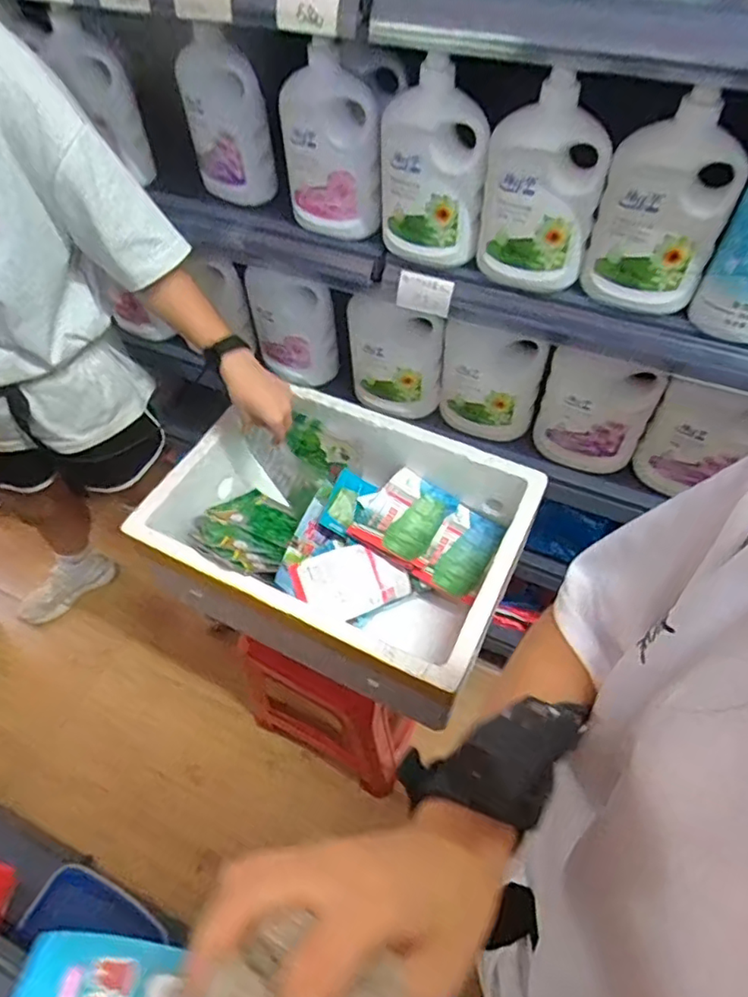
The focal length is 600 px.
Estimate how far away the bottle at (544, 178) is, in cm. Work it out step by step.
Endpoints: (569, 68), (510, 288)
Real span ≈ 24.9 cm
Span in the image = √((569 − 510)² + (288 − 68)²) = 228 px
Depth = focal length × real span / span in the image = 600 × 24.9 / 228 = 65.5 cm
